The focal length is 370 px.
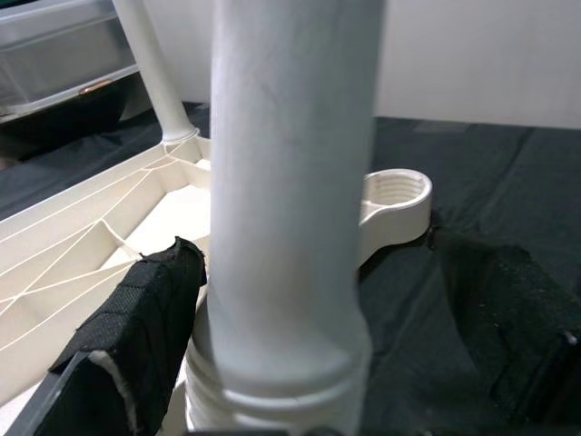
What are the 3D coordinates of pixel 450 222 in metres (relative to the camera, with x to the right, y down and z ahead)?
(0.118, 0.003, 0.277)

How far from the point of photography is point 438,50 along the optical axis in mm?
434

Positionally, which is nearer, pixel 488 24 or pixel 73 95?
pixel 488 24

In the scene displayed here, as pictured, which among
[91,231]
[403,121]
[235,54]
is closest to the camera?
[235,54]

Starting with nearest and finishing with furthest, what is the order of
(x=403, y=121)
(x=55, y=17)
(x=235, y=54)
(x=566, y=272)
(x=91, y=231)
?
(x=235, y=54) < (x=566, y=272) < (x=91, y=231) < (x=403, y=121) < (x=55, y=17)

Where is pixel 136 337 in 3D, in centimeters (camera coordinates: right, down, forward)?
(-2.7, 2.1, 6.4)

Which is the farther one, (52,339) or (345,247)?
(52,339)

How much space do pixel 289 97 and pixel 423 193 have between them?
225mm

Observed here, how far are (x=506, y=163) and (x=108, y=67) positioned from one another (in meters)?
0.727

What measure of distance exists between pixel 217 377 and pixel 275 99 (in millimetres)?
60

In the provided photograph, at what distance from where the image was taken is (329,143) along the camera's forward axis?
0.227 ft

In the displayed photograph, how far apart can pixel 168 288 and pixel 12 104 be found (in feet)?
2.473

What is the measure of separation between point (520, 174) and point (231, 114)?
312 mm

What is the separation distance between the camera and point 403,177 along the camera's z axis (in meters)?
0.302

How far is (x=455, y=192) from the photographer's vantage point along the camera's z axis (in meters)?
0.309

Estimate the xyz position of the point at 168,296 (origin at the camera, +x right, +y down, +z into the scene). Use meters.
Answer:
(-0.025, 0.016, 0.075)

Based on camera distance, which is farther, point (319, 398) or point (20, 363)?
point (20, 363)

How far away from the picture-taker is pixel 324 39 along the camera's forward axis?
0.209ft

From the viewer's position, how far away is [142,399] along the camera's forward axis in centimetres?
6.6

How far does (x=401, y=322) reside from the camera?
21.3 cm

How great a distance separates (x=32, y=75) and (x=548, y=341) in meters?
0.809

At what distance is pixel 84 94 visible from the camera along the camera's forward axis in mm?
678

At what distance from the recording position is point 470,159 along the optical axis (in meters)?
0.347
